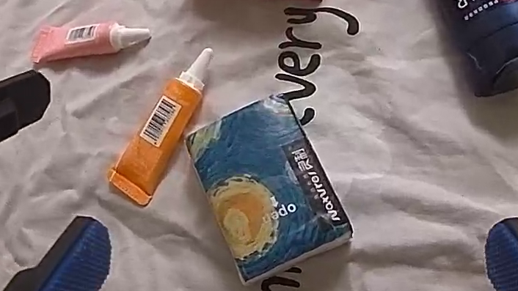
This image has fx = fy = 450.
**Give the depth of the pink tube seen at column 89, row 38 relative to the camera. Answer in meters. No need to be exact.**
0.21 meters

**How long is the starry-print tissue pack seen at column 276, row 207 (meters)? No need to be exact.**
0.06 meters

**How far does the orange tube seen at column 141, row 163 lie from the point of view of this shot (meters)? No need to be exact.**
0.19 meters

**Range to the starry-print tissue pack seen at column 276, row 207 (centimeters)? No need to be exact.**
16 centimeters

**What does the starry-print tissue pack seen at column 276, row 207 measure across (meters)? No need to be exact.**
0.04 meters

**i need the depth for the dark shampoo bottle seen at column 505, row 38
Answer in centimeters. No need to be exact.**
17 centimeters

